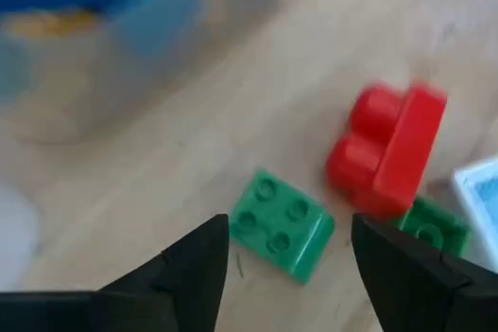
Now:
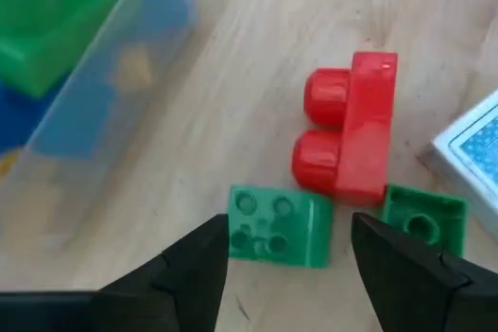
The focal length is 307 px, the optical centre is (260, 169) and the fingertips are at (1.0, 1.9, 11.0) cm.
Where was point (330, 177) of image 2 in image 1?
[365, 180]
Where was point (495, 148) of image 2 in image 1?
[497, 196]
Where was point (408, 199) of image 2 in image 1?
[425, 212]
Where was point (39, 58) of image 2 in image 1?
out of view
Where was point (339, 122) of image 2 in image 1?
[385, 137]
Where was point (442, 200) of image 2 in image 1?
[454, 220]
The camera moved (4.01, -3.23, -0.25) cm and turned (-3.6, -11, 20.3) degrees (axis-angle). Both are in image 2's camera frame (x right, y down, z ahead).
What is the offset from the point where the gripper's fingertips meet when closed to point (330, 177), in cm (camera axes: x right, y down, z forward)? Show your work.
Same point in image 1: (365, 180)
Lens distortion: small
Without the rotation = (365, 180) rotated by (3.6, 11, -20.3) degrees = (429, 110)
Parallax in x = 429 - 330 = 99 px
Pixels from centre = 429 - 260 = 169 px
Depth = (focal length * move right - pixels from centre * move ahead) / parallax = (307 * 4.01 - 169 * (-0.25)) / 99 = (1231.07 - (-42.25)) / 99 = 1273.32 / 99 = 12.9 cm
Right of the camera = (x - centre x) * depth / focal length = (330 - 260) * 12.9 / 307 = 2.9 cm
Down from the camera = (y - centre y) * depth / focal length = (177 - 169) * 12.9 / 307 = 0.3 cm
Offset = (right, down, depth) - fingertips = (2.9, 0.3, 12.9) - (1.0, 1.9, 11.0) = (1.9, -1.6, 1.9) cm
Would the fingertips close on that exact spot? no
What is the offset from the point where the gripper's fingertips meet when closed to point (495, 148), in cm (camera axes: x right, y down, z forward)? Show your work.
Same point in image 1: (497, 196)
Lens distortion: small
Without the rotation = (497, 196) rotated by (3.6, 11, -20.3) degrees = (599, 68)
Parallax in x = 599 - 495 = 104 px
Pixels from centre = 599 - 260 = 339 px
Depth = (focal length * move right - pixels from centre * move ahead) / parallax = (307 * 4.01 - 339 * (-0.25)) / 104 = (1231.07 - (-84.75)) / 104 = 1315.82 / 104 = 12.7 cm
Right of the camera ~ 9.9 cm
Down from the camera ~ -0.9 cm
Offset = (right, down, depth) - fingertips = (9.9, -0.9, 12.7) - (1.0, 1.9, 11.0) = (8.9, -2.8, 1.7) cm
Would the fingertips close on that exact spot? no
